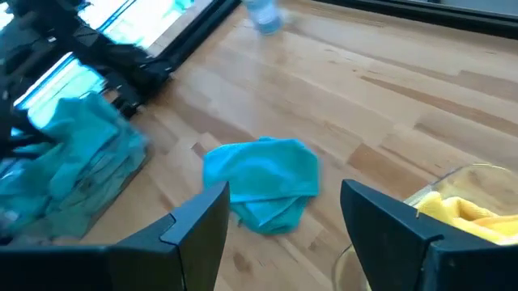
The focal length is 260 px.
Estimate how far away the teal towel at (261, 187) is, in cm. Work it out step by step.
True size ≈ 14.6 cm
Endpoints: (261, 138), (261, 233)
Size in pixels = 233 − 138 = 95 px
Distance = focal length × true size / size in pixels = 260 × 14.6 / 95 = 40.0 cm
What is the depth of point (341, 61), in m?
0.455
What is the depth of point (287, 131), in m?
0.430
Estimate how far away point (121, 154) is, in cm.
47.9
